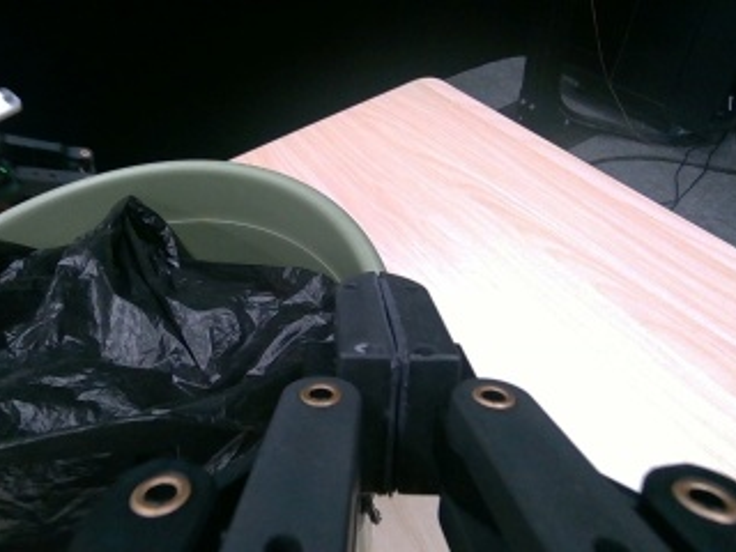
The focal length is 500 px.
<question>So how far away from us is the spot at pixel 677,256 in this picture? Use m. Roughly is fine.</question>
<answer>0.42 meters or so.</answer>
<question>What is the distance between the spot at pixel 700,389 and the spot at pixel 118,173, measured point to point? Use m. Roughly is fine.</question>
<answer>approx 0.38 meters</answer>
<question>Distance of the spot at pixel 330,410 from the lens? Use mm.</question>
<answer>It's 69 millimeters away.</answer>
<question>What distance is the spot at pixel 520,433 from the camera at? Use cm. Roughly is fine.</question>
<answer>That's 7 centimeters.</answer>
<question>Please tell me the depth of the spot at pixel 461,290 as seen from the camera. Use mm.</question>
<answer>418 millimeters, roughly.</answer>
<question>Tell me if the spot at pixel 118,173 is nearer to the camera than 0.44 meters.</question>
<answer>yes</answer>
